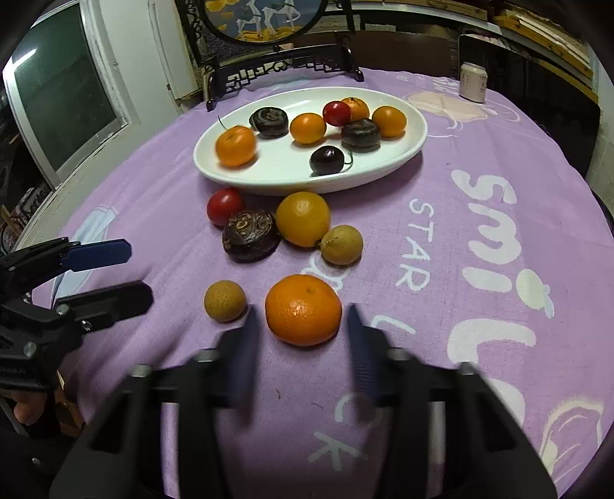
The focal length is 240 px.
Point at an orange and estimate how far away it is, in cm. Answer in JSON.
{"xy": [301, 305], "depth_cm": 10.5}
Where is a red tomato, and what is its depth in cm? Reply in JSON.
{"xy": [225, 203], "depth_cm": 16.9}
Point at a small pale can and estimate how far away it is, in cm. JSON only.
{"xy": [470, 89], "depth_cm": 31.9}
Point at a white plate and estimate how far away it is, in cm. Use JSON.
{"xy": [280, 170], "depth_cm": 21.3}
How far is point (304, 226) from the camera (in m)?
0.14
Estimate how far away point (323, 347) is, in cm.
11.7
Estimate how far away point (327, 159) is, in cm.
17.2
